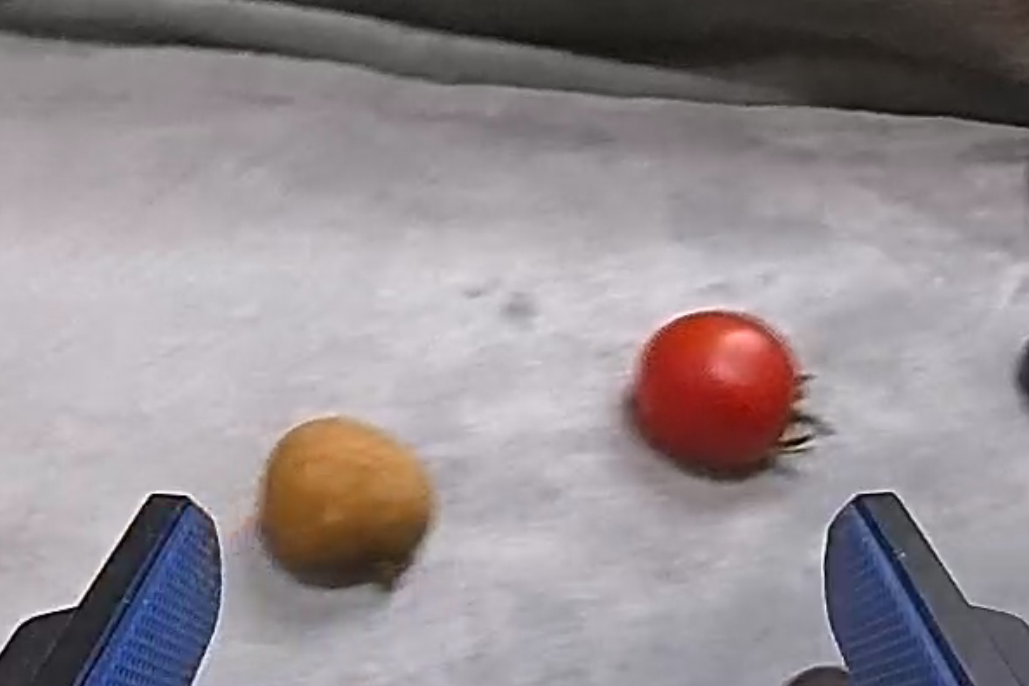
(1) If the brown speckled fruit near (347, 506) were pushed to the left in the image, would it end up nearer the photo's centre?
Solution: no
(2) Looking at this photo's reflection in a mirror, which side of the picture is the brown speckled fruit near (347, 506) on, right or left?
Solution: right
